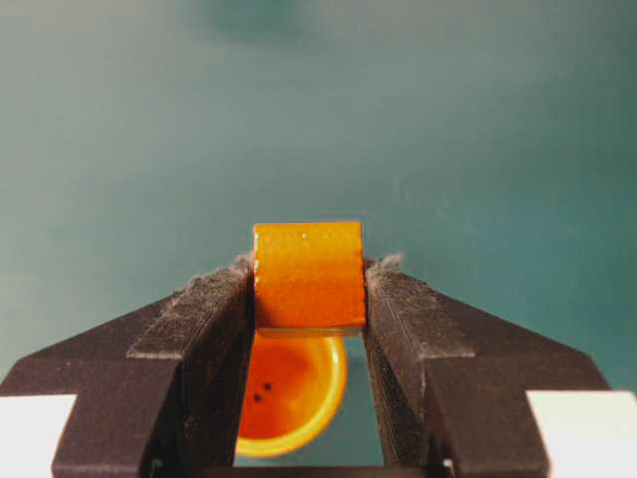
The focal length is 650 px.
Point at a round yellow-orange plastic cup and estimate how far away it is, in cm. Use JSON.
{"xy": [297, 375], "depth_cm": 27.8}
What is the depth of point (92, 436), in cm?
7.4
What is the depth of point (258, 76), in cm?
35.3
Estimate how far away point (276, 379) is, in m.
0.278
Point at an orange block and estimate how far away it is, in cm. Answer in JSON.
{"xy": [309, 263], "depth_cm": 14.8}
